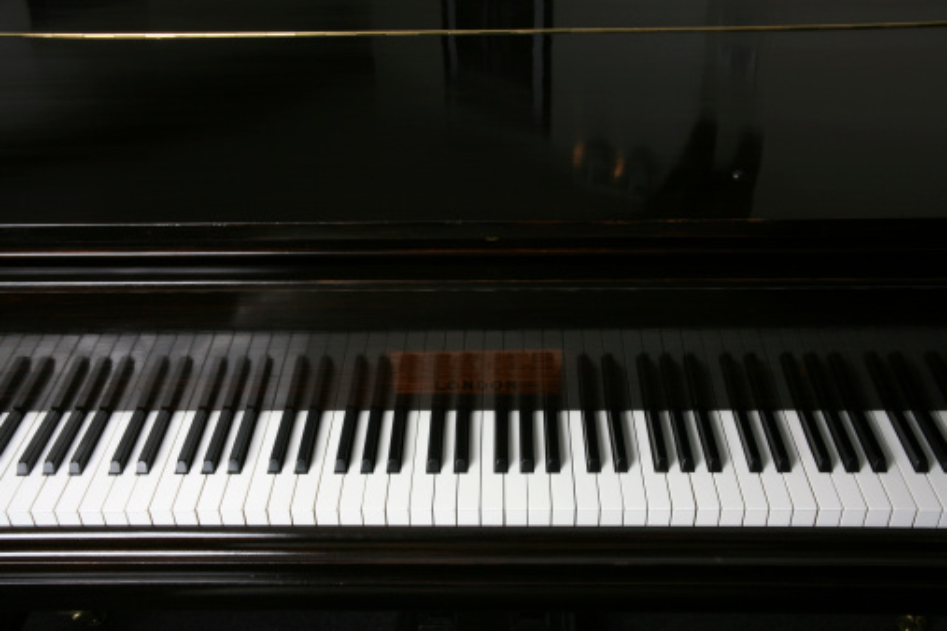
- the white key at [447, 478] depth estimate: 1.3m
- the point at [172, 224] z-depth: 1.2m
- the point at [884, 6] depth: 1.7m
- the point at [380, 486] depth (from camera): 1.3m
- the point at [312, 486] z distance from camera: 1.3m
